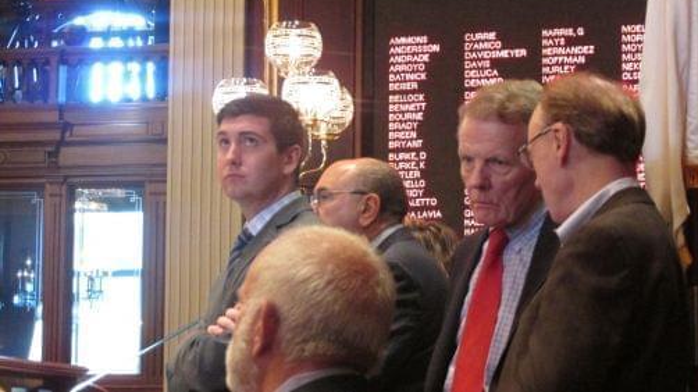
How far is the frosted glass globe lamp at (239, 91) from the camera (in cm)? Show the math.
Endpoints: (211, 107), (266, 84)
Physical span: about 26.9 cm
Span in the image = sqrt((266 - 211)^2 + (107 - 84)^2) = 60 px
Focal length: about 1390 px
Depth = focal length * physical span / span in the image = 1390 * 26.9 / 60 = 623.2 cm
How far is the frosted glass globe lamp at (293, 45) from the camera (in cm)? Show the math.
Endpoints: (264, 47), (323, 47)
Physical span: about 26.5 cm
Span in the image = 323 - 264 = 59 px
Depth = focal length * physical span / span in the image = 1390 * 26.5 / 59 = 624.3 cm
